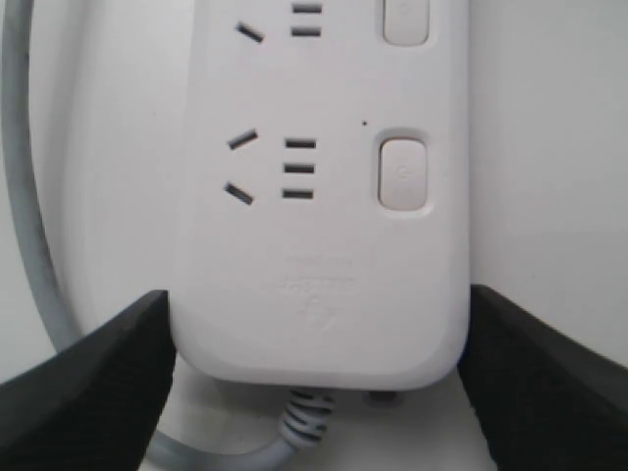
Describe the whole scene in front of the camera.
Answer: A white power strip with slotted sockets and rounded rectangular switches fills the middle of the view, resting on or above a pale surface. A grey cable curves down the left side and joins the strip at its lower end. Dark gripper fingers reach in from the bottom left and bottom right corners.
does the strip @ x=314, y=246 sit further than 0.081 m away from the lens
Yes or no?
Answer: yes
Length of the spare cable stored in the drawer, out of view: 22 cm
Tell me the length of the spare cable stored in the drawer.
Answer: 22 cm
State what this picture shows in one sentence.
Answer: It shows a close-up of a white power strip with a grey cord, between two dark gripper fingers on a pale background.
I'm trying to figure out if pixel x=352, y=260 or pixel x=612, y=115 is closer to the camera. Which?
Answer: pixel x=352, y=260
